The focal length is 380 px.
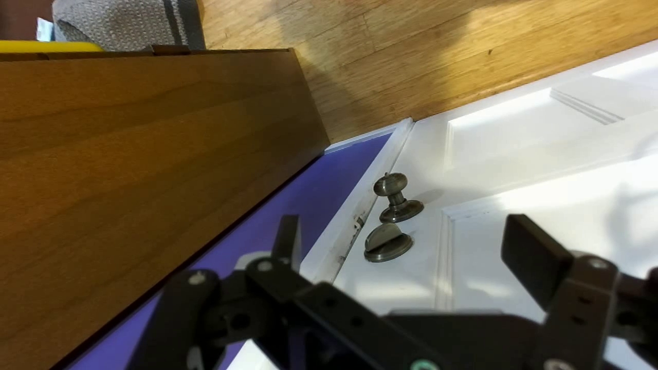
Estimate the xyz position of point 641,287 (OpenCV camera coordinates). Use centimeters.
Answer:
(9.2, 3.0, 11.2)

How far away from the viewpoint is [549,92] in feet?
3.334

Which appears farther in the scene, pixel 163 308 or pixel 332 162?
pixel 332 162

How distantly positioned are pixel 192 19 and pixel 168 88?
83.7cm

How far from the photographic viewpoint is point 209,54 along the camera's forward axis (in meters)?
0.950

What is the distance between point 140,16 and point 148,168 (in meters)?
0.938

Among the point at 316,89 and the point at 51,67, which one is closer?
the point at 51,67

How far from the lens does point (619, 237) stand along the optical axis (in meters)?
0.342

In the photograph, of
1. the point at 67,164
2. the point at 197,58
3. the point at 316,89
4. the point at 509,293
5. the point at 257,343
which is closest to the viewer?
the point at 257,343

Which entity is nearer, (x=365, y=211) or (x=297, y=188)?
(x=365, y=211)

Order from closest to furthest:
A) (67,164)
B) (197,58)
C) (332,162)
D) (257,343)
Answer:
(257,343) < (67,164) < (197,58) < (332,162)

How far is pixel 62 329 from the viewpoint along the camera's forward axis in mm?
498

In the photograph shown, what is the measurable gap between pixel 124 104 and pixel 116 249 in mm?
262

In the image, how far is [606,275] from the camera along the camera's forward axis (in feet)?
0.360

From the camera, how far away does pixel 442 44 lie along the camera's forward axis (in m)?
1.285

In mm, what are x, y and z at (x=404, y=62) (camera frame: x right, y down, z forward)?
(258, -443, 1338)

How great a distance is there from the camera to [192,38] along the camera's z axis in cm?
146.7

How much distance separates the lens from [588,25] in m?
1.157

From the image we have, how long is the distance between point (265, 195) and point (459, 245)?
26.34 inches

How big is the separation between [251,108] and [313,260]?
27.09 inches

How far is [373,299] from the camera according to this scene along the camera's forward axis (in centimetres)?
38.2

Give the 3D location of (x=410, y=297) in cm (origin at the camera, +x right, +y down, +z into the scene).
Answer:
(7.6, 10.6, 36.3)

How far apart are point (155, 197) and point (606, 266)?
703 mm
